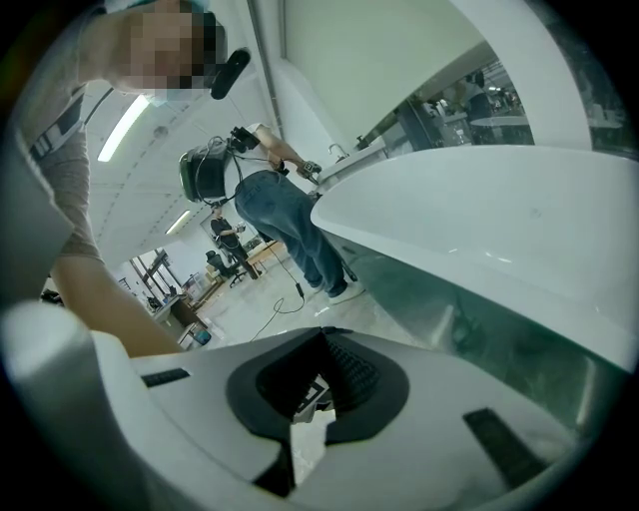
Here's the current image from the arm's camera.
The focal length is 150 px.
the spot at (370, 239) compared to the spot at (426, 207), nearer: spot at (370, 239)
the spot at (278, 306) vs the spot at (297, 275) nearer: spot at (278, 306)
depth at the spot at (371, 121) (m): 0.93
